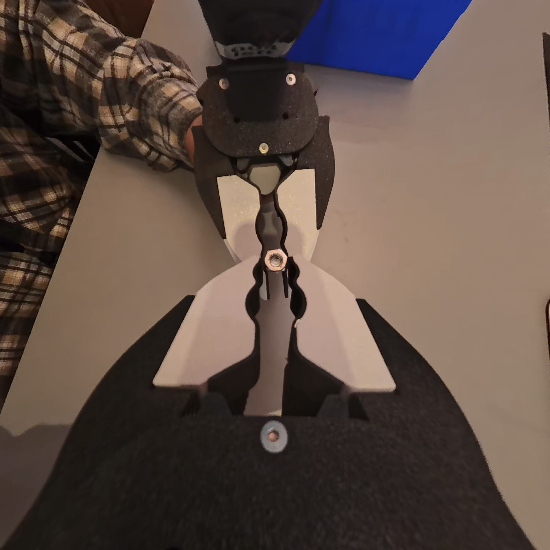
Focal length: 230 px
(1) Along the viewing direction, how far away is the spot at (84,179)? Use millimeters.
Solution: 344 millimetres
(2) From the camera's point of view, is the spot at (140,358) more than 100 millimetres away?
Solution: No
(3) Quick sanity check: the spot at (148,171) more than 400 millimetres out from the camera?
Solution: No
(4) I need to know: is the spot at (454,379) nearer the camera than the spot at (248,546) is?
Solution: No
(5) Checking: how far is the spot at (248,546) from the spot at (148,171)? Use millimeters.
Solution: 343 millimetres
(6) Please determine how far apart the spot at (454,379) and the spot at (90,58) are. Use millimeters.
Solution: 492 millimetres
(7) What is the depth value of the spot at (14,264)? Use millimeters.
Solution: 261 millimetres
